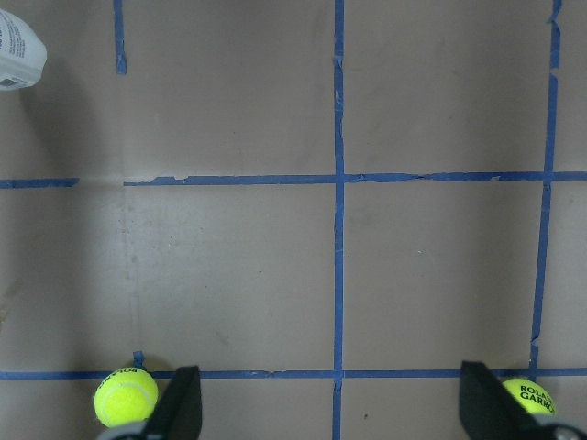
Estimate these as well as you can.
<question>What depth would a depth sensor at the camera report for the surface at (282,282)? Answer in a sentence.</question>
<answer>The surface at (282,282) sits 505 millimetres from the camera.</answer>
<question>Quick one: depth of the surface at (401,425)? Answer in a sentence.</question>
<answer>The surface at (401,425) sits 530 millimetres from the camera.</answer>
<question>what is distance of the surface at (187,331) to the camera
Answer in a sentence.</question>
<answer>The scene depth at the surface at (187,331) is 515 millimetres.</answer>
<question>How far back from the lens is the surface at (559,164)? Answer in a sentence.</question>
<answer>Along the camera's viewing axis, the surface at (559,164) is 482 millimetres out.</answer>
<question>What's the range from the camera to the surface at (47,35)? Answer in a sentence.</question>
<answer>In this image, the depth of the surface at (47,35) is roughly 468 millimetres.</answer>
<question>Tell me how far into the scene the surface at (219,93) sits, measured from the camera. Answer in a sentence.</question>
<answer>As far as I can tell, the surface at (219,93) is 475 millimetres from the camera.</answer>
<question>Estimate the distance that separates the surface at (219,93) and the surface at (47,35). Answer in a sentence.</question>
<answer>Taking depth into account, the surface at (219,93) and the surface at (47,35) are 201 millimetres apart.</answer>
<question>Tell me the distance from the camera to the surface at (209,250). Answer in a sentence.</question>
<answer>From the viewpoint of this photo, the surface at (209,250) is 500 millimetres away.</answer>
